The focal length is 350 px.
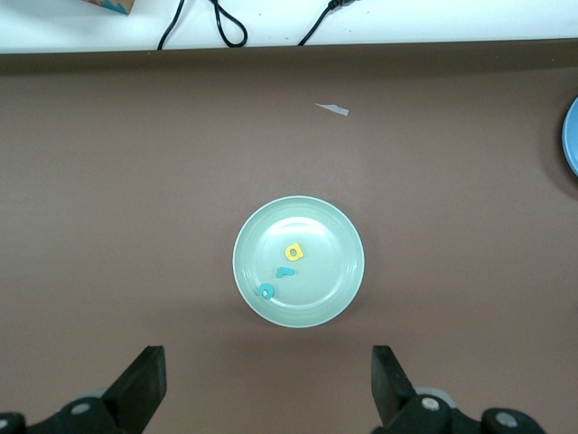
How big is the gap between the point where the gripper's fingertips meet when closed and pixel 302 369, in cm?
41.4

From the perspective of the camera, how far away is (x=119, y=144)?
561mm

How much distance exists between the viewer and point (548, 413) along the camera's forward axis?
53.6cm

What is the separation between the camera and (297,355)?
0.543 metres

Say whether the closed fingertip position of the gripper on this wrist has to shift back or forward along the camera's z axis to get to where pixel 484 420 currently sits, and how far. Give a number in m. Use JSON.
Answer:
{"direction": "back", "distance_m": 0.067}

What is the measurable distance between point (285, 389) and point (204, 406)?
129 mm

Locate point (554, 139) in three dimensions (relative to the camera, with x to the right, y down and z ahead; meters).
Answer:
(0.423, -0.131, 0.558)

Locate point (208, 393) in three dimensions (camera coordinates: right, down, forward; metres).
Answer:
(-0.130, 0.268, 0.540)

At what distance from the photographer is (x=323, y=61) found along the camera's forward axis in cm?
56.6

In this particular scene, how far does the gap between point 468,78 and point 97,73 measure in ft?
1.980

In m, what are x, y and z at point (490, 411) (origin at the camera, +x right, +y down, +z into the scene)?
(0.056, 0.054, 0.098)

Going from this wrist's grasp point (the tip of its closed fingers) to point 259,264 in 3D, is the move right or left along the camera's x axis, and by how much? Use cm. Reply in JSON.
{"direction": "left", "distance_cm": 3.9}

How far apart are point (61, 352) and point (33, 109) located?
39.2 centimetres

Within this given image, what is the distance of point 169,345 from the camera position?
1.786ft

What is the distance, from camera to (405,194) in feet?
1.821

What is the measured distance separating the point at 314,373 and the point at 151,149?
43.8 centimetres

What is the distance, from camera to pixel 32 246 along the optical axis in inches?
21.79

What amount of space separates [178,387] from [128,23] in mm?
589

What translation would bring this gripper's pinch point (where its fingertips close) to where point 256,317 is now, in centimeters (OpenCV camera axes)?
(-4.4, 8.9, 38.2)

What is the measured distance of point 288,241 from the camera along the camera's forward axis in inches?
21.42

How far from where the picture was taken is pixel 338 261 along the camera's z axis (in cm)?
54.1

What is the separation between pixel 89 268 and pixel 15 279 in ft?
0.392
